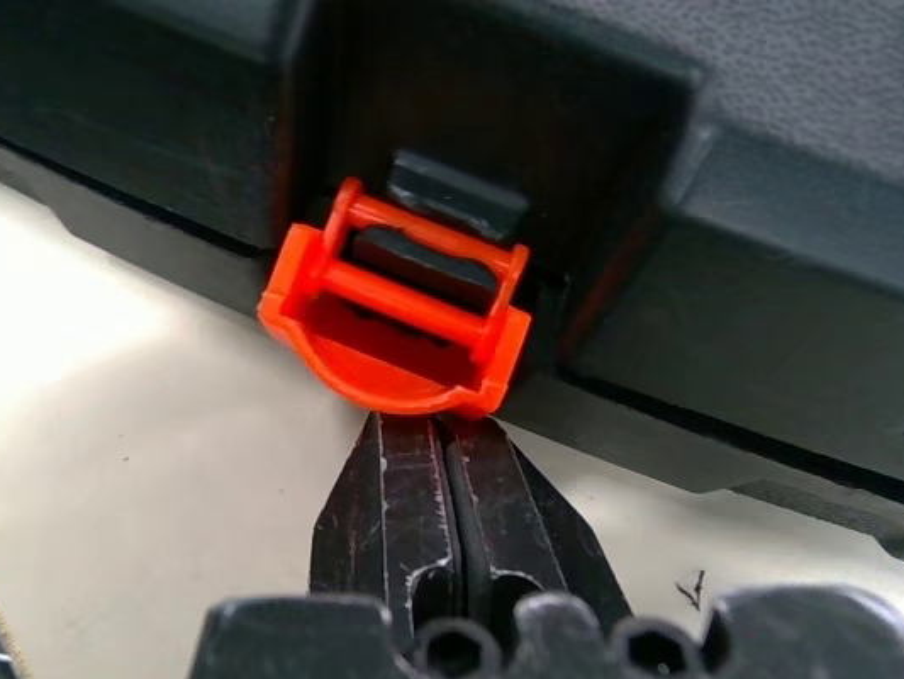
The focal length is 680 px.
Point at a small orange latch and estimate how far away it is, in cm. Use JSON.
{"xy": [397, 323], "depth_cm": 7.8}
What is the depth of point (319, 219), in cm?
7.9
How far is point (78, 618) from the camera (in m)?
0.097
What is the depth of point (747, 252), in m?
0.056
